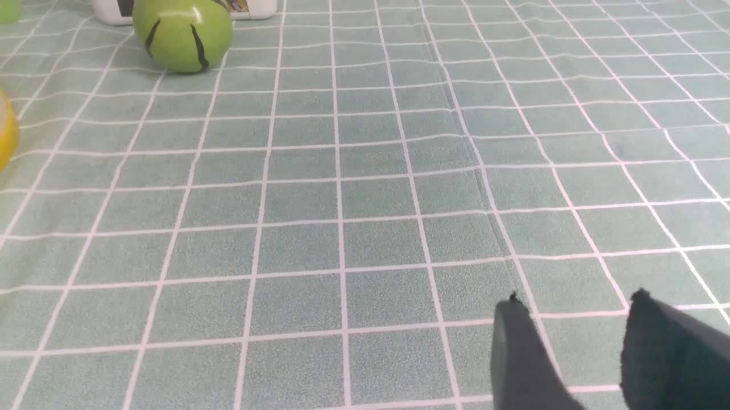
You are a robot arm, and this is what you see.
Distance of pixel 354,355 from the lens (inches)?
9.5 inches.
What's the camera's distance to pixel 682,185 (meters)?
0.323 meters.
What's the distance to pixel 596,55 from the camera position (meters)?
0.450 meters.
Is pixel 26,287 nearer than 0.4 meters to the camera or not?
Yes.
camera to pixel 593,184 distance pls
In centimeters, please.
32.6 centimeters.
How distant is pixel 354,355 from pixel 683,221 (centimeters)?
20.7 centimeters.
